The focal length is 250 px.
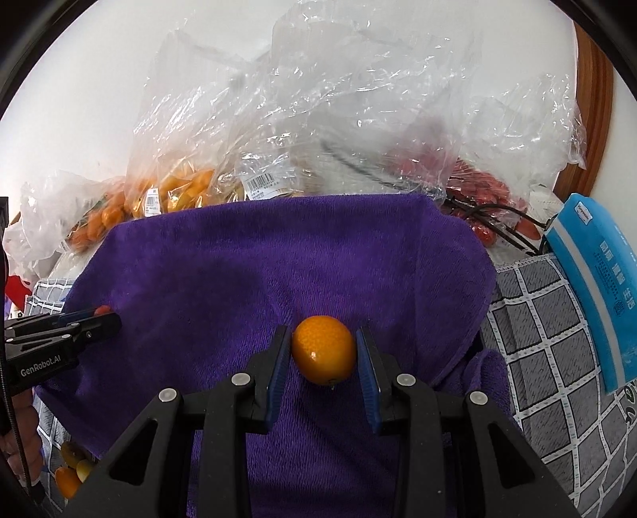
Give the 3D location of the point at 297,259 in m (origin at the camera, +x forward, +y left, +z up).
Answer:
(0.181, 0.019, 0.009)

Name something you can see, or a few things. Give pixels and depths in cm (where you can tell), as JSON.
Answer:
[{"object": "orange kumquat", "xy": [323, 349], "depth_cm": 10.5}, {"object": "blue packet", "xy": [597, 303]}]

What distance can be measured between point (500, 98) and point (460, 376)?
34.8cm

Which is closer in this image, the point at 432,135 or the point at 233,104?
the point at 432,135

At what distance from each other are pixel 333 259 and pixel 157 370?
0.492ft

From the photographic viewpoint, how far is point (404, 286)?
15.6 centimetres

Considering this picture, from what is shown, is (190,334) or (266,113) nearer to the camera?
(190,334)

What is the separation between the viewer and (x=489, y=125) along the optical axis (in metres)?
0.200

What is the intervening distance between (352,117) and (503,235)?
0.155 m

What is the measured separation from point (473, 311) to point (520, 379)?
0.066 metres

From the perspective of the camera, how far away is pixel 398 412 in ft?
0.211

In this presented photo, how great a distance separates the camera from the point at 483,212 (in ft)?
0.582

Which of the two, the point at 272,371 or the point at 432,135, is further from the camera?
the point at 432,135

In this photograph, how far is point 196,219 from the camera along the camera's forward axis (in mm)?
192

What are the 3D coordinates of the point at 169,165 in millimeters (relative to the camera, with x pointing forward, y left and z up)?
(233, 186, 127)

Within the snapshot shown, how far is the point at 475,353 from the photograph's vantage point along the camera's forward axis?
95 mm

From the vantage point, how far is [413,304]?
0.145m

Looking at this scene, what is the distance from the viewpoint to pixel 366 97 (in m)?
0.133
